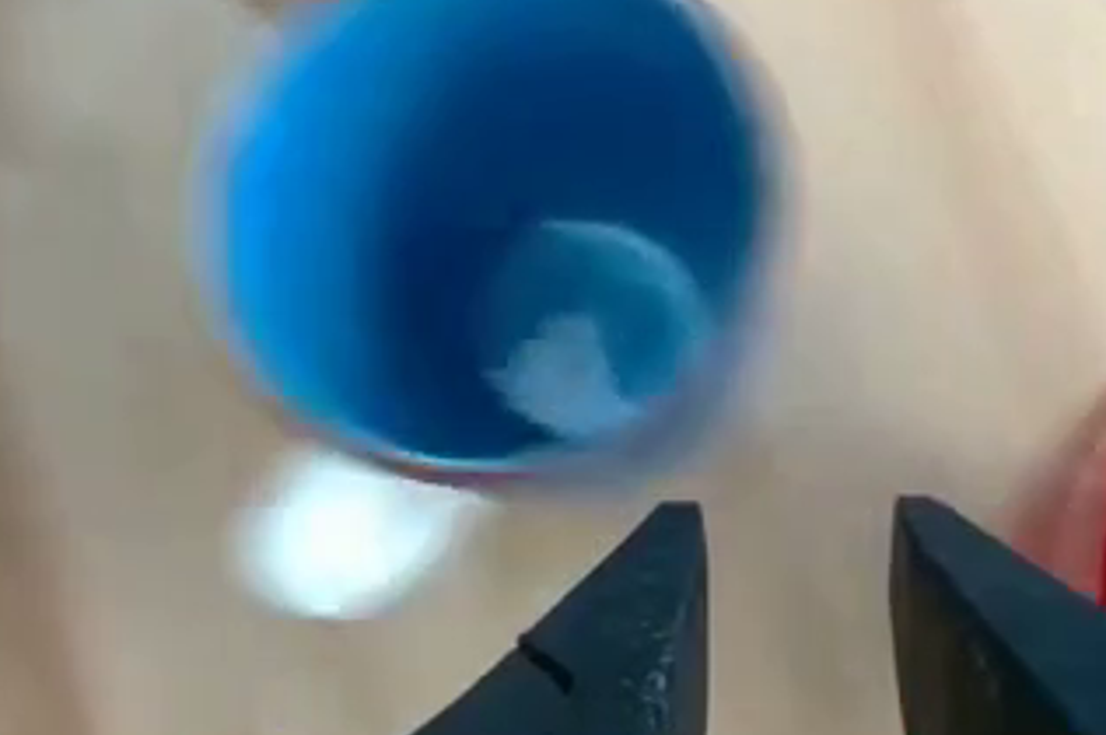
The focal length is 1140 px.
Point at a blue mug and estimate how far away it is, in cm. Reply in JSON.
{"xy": [491, 180], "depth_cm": 23.9}
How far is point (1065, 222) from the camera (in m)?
0.263
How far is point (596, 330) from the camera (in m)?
0.259
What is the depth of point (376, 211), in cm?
21.3
